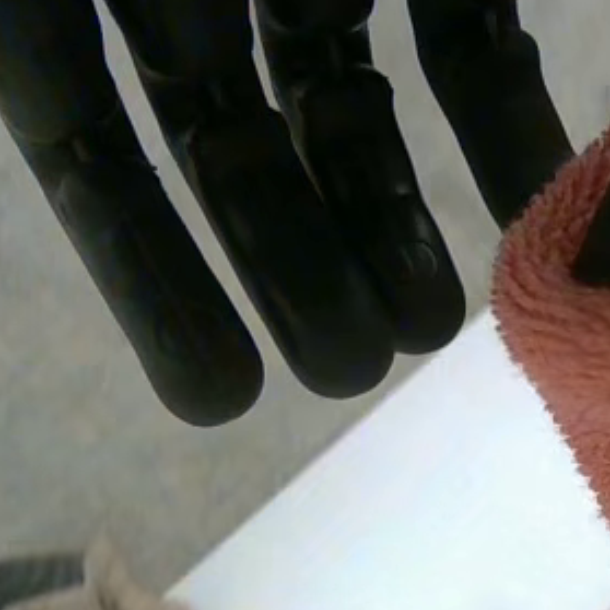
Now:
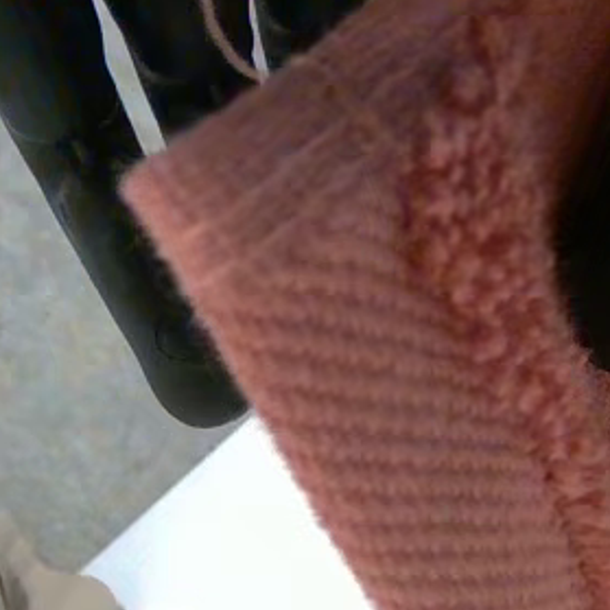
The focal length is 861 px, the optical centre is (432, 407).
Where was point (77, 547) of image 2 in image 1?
[164, 572]
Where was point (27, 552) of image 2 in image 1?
[123, 577]
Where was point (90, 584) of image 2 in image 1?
[179, 609]
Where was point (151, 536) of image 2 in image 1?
[232, 564]
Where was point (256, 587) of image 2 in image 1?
out of view
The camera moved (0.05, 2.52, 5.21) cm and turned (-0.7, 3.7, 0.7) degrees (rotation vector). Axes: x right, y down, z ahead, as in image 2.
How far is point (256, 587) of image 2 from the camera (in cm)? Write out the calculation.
In image 1: out of view, so can't triangulate
Depth ≈ 44.8 cm
